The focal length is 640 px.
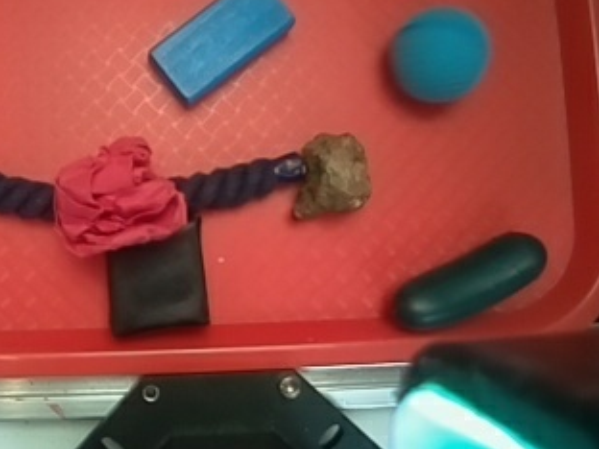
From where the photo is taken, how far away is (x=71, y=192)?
0.233 meters

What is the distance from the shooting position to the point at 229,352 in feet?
0.865

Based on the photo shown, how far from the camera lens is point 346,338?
0.916 feet

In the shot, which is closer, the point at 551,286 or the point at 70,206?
the point at 70,206

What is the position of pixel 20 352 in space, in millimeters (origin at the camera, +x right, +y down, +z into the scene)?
(-114, 54, 248)

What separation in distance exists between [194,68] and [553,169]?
0.580ft

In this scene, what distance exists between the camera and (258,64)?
11.47 inches

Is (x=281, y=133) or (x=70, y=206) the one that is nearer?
(x=70, y=206)

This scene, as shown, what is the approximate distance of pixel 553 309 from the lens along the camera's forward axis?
1.006 feet

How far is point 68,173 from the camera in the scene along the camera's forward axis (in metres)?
0.236

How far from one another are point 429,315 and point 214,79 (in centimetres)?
13.6

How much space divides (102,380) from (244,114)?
0.135m

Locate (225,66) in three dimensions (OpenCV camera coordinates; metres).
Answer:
(-0.030, -0.068, 0.269)

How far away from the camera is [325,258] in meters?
0.292

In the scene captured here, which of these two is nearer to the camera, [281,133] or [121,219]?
[121,219]

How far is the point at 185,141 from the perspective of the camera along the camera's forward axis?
11.08 inches

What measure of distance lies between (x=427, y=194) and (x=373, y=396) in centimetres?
9.5

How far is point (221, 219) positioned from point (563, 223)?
0.162 metres

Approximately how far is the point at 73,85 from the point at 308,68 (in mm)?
108

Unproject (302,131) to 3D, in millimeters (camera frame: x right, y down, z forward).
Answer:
(2, -42, 294)

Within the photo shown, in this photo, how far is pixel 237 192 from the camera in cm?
27.2
